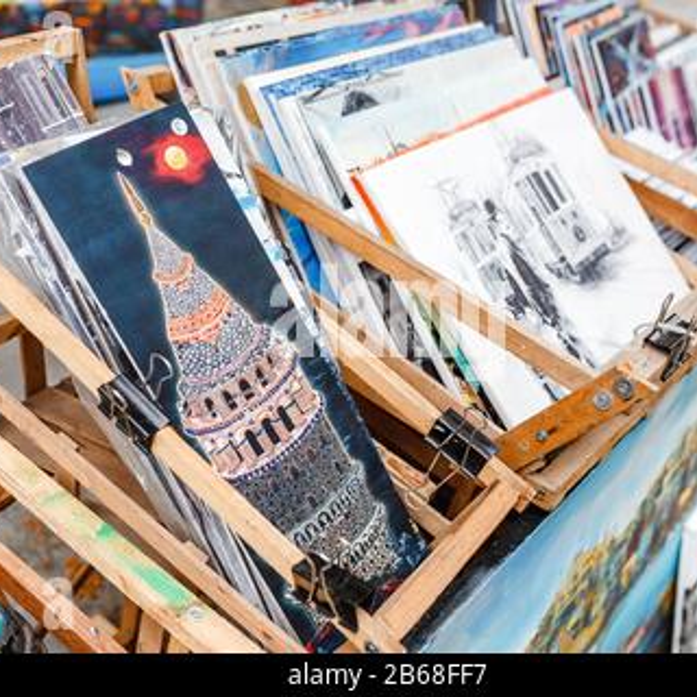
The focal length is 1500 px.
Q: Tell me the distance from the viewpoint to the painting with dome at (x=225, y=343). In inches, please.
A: That's 38.3 in.
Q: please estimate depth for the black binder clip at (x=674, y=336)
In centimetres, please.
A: Estimated at 95.8 cm.
